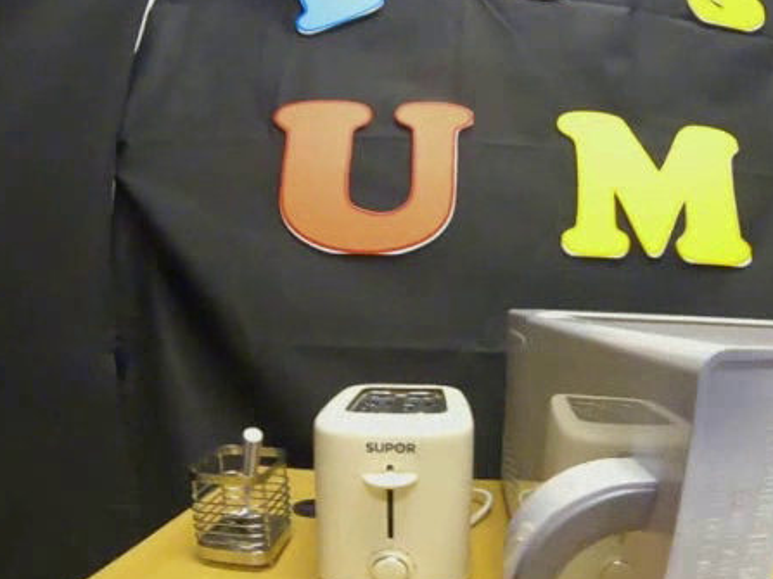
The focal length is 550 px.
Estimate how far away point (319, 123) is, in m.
0.761
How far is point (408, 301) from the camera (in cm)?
79.7
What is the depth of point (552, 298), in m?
0.824
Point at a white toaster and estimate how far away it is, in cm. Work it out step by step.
Position in the image: (389, 432)
Edges: (315, 490), (471, 490)
Size in pixels = 471 - 315 = 156 px
Real size ≈ 11.1 cm
Depth = focal length * real size / size in pixels = 550 * 11.1 / 156 = 39.1 cm
